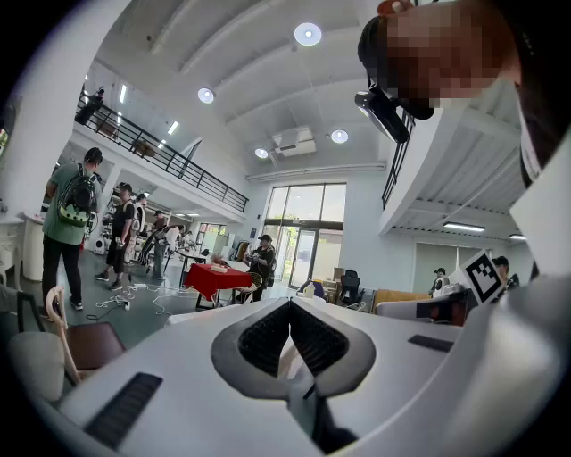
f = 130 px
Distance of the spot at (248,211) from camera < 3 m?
No
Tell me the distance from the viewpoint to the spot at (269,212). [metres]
About 6.154 m
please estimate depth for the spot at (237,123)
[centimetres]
About 450.3 cm
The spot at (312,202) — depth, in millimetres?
About 5357 mm
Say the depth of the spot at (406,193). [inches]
About 63.1 in
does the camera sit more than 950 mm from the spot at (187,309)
Yes
